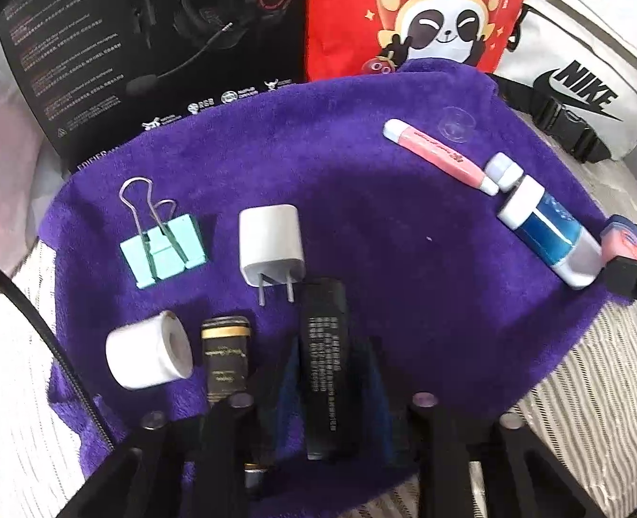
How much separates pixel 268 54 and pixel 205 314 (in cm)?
18.3

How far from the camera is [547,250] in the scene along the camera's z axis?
0.14 m

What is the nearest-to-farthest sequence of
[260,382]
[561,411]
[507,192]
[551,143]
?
[260,382], [561,411], [507,192], [551,143]

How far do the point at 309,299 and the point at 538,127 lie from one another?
322mm

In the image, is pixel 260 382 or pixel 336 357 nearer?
pixel 260 382

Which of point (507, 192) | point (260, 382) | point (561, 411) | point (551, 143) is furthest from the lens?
point (551, 143)

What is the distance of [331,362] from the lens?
0.369ft

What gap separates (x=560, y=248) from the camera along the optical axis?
0.419 ft

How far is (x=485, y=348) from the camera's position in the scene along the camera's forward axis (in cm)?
12.6

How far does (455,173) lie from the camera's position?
0.566 feet

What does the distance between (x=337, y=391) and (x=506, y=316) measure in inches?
4.02

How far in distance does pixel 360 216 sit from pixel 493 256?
0.273 ft

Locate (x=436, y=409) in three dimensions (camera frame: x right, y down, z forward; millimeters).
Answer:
(32, 41, 68)

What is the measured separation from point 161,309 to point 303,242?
0.266 ft

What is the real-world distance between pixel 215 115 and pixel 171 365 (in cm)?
14.1

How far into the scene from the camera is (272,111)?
168mm

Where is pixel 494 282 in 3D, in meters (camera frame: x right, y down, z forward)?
(0.099, 0.013, 0.143)

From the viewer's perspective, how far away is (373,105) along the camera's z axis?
19.0 cm

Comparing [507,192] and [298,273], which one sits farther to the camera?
[507,192]

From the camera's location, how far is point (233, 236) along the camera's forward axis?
15.1 centimetres

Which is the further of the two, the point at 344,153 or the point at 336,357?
the point at 344,153

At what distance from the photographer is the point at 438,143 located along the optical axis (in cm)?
17.7

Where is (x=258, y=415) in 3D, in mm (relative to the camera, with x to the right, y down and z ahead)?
(-17, 43, 72)
